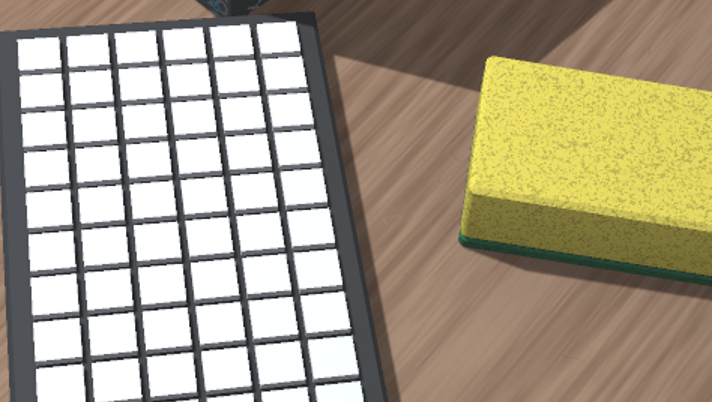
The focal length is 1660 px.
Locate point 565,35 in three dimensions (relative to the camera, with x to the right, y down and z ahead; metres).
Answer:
(0.091, -0.072, 0.715)

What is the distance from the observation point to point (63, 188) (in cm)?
63.3

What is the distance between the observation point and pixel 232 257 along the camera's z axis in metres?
0.620

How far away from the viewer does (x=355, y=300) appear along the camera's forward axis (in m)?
0.612

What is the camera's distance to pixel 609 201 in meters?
0.616

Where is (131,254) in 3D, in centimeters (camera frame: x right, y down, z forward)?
(-8.3, 2.0, 61.8)

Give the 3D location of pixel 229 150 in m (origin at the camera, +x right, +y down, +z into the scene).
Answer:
(-0.049, -0.019, 0.645)

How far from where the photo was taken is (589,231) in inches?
24.58

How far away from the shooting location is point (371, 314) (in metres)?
0.611

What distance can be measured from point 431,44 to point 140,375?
205mm

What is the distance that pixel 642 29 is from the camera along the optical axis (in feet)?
2.362

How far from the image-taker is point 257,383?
58.9 centimetres

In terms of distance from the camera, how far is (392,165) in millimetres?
667

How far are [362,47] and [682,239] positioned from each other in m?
0.167
